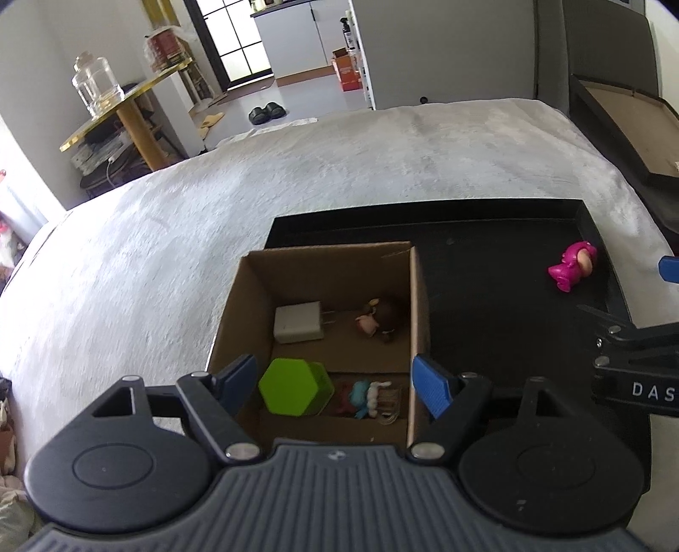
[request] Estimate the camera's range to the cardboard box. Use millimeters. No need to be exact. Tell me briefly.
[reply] Approximately 287 mm.
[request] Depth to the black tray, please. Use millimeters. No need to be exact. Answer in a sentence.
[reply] I'd say 277 mm.
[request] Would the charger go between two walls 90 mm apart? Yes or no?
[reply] Yes
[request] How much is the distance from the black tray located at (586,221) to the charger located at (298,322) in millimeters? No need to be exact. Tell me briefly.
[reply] Around 343 mm.
